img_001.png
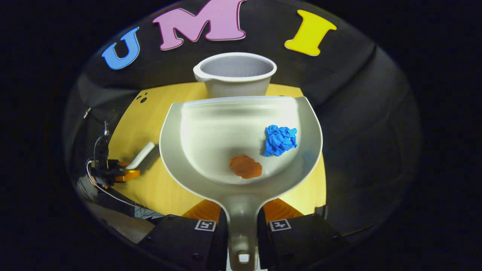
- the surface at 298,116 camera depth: 16cm.
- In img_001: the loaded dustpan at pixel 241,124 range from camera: 17cm.
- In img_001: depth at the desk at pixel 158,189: 32cm.
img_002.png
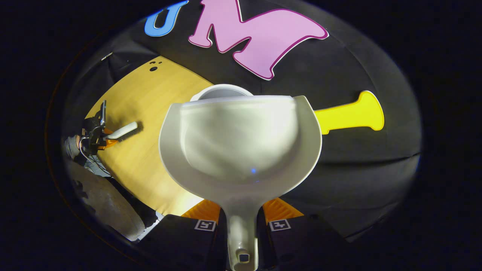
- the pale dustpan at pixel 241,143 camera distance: 16cm.
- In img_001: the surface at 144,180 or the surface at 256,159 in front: The surface at 256,159.
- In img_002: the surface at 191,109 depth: 17cm.
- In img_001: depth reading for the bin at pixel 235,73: 40cm.
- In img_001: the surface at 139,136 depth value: 41cm.
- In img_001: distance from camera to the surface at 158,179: 33cm.
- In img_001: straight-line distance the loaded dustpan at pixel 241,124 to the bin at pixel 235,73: 35cm.
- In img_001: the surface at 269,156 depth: 15cm.
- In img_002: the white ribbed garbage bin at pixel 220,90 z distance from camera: 34cm.
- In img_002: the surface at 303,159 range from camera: 13cm.
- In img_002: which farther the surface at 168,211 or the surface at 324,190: The surface at 324,190.
